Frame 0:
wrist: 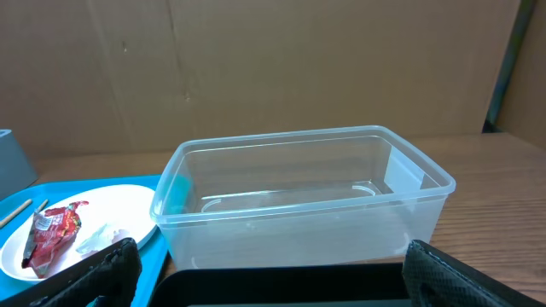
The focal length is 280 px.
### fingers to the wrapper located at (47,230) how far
397 mm

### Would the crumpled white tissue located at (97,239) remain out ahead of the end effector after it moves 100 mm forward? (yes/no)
yes

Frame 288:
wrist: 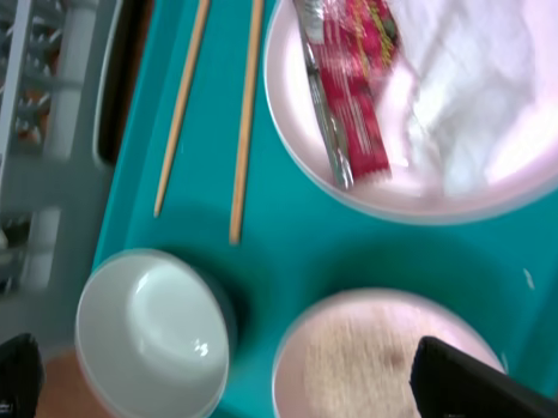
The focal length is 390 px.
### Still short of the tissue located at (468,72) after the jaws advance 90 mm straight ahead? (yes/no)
yes

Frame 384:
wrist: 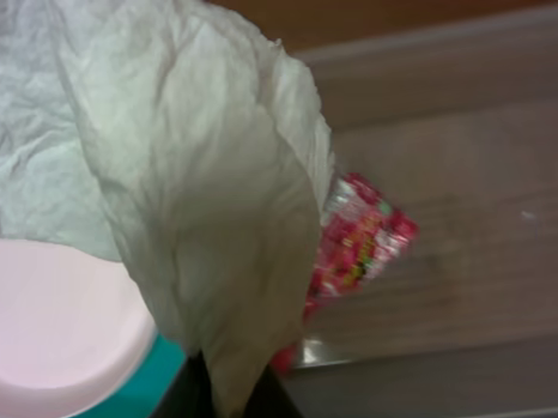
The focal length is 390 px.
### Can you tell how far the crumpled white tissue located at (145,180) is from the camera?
95 mm

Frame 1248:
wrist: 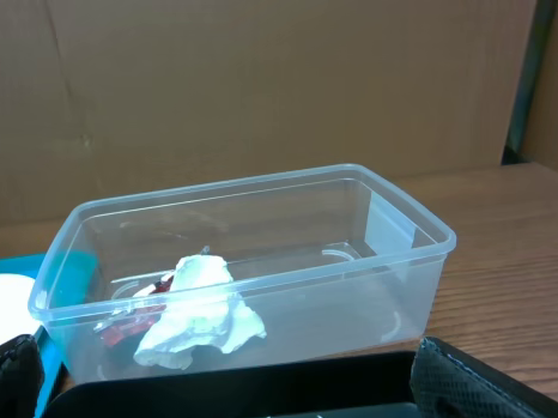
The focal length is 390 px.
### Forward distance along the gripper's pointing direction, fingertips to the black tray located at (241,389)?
122 mm

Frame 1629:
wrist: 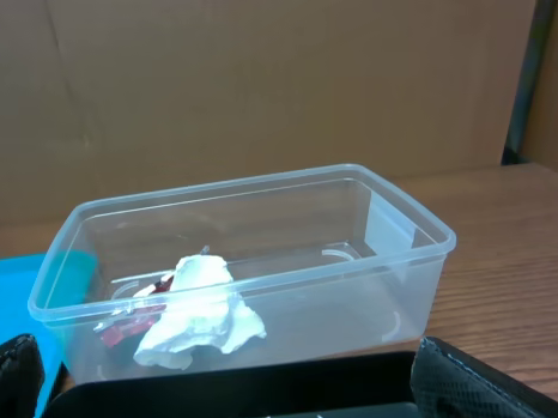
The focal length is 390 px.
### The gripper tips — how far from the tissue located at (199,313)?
189 mm

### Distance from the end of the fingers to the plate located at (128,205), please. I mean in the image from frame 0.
390 mm

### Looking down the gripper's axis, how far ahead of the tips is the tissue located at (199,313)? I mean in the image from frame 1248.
153 mm

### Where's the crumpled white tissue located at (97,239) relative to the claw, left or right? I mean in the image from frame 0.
left

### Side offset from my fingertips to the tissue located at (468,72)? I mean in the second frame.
134 mm right

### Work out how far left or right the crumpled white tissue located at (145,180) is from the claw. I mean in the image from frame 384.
20 mm left

